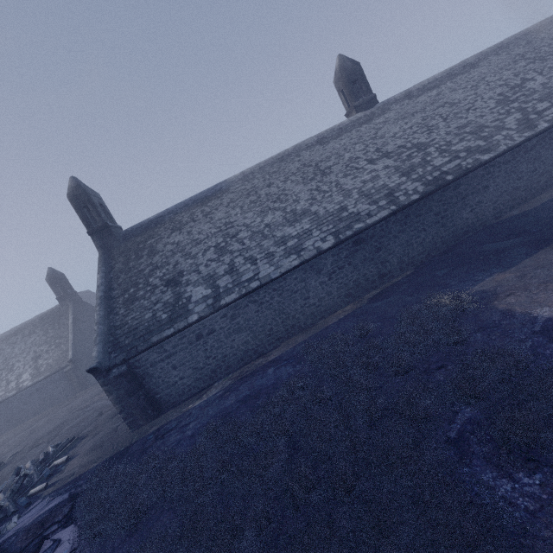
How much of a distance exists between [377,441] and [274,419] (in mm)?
3316

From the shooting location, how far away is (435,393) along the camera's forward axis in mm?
5480

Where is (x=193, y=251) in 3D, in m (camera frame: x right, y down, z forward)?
(-4.33, -1.29, 14.51)

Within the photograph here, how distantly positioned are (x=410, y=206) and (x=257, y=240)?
752cm

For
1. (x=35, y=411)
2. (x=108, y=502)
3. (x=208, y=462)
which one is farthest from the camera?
(x=35, y=411)

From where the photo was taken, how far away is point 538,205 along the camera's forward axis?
12.8 meters

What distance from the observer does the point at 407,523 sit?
3.67 metres

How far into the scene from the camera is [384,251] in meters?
13.0

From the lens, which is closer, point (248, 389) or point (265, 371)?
point (248, 389)

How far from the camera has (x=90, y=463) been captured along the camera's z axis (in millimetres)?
10883

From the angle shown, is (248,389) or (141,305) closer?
(248,389)

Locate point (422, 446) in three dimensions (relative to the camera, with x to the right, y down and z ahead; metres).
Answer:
(2.43, 2.82, 4.59)

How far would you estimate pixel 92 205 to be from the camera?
1630cm

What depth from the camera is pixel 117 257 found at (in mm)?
15844

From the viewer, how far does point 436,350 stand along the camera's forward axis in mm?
7023

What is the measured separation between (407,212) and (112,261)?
1587 cm

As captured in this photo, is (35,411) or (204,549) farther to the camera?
(35,411)

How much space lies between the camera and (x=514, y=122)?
14398 millimetres

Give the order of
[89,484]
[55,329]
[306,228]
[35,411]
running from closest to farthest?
[89,484]
[306,228]
[35,411]
[55,329]

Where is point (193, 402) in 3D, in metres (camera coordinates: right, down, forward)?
(-3.46, 5.21, 11.47)

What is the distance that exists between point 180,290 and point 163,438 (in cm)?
608

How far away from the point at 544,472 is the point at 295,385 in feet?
17.7

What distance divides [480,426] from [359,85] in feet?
70.5
